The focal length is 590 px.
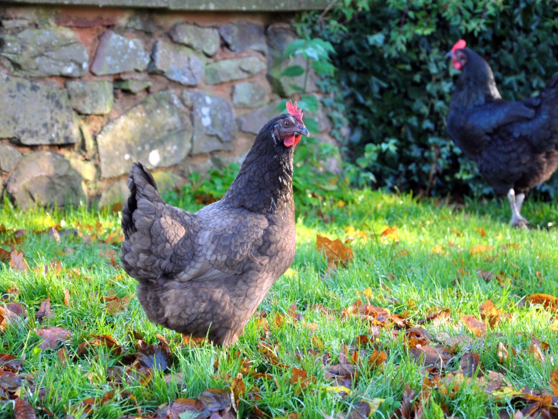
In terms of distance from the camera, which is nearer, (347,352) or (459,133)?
(347,352)

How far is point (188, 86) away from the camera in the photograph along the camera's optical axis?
5.75 meters

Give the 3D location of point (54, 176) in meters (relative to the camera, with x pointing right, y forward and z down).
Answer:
(-1.89, 4.98, -0.28)

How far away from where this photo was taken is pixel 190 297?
2644 mm

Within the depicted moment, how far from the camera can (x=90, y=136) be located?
204 inches

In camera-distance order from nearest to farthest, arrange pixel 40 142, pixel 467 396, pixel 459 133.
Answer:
pixel 467 396 → pixel 40 142 → pixel 459 133

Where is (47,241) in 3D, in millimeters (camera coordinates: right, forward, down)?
(-1586, 4051, 221)

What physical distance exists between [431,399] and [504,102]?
4.61 meters

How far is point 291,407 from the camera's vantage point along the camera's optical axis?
2.33m

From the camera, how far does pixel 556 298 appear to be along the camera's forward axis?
3.51 m

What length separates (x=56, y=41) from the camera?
15.9 ft

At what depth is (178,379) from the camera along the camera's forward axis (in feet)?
8.04

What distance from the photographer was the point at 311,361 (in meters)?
2.55

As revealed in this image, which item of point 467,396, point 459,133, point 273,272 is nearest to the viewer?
point 467,396

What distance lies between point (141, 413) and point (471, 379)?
133 centimetres

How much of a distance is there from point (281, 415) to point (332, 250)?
1.95m

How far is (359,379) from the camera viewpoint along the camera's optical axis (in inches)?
100

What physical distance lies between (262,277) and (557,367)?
4.34 feet

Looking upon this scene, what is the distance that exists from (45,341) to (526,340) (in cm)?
230

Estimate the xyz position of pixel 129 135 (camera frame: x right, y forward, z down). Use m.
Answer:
(-1.36, 5.38, -0.67)

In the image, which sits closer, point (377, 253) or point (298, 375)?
point (298, 375)

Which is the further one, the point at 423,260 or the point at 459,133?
the point at 459,133

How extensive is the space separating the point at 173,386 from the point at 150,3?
379 centimetres
